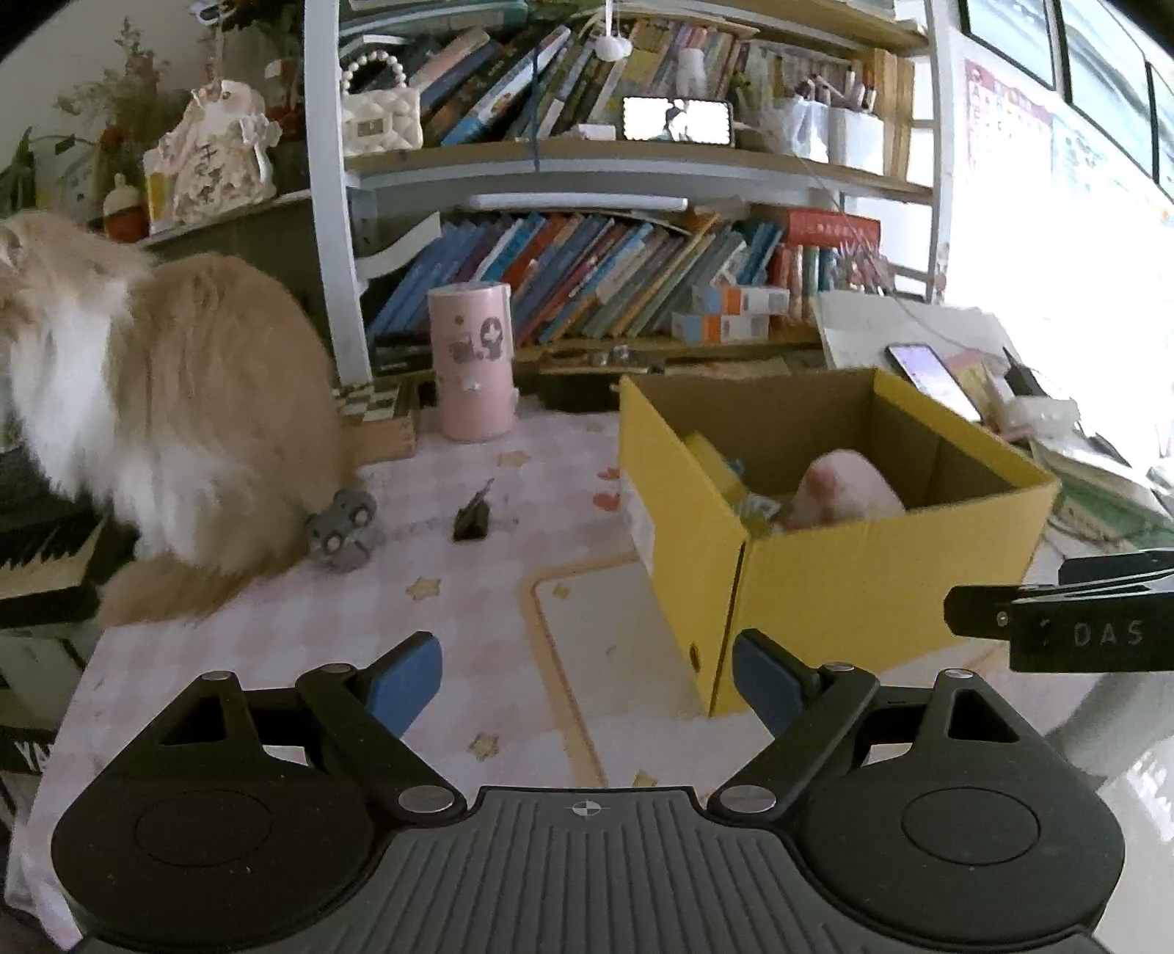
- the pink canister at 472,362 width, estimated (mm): 85
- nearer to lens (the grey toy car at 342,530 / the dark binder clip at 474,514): grey toy car
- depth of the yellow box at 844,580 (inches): 9.4
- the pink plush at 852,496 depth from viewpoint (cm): 34.3
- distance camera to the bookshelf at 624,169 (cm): 70.5
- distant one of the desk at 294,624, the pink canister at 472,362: pink canister
